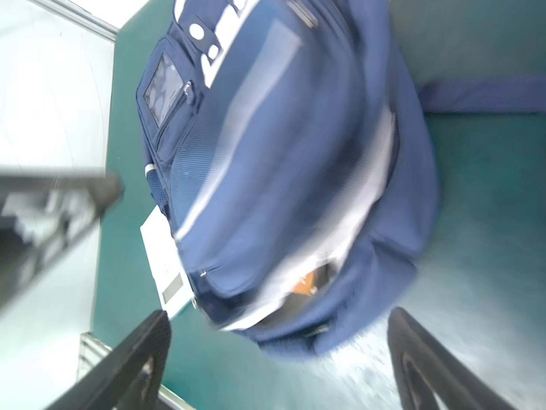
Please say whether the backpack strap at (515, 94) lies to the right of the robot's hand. yes
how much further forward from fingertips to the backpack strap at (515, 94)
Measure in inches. Roughly 5.1 in ahead of the tips.
